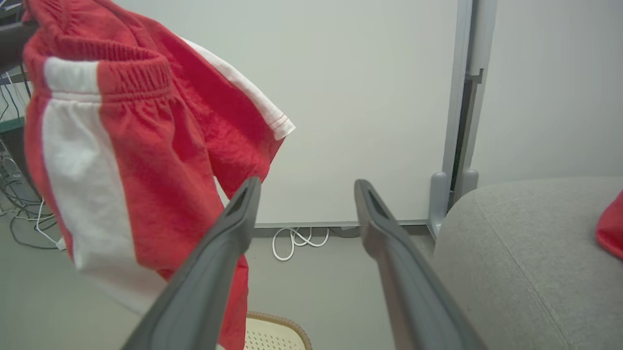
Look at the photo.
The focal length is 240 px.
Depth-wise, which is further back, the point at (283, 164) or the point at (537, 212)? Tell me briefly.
The point at (283, 164).
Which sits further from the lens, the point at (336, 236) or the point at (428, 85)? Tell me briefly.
The point at (336, 236) is deeper.
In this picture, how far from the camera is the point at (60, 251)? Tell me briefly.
952 mm.
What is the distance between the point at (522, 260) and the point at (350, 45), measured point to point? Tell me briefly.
Somewhere around 505 mm.
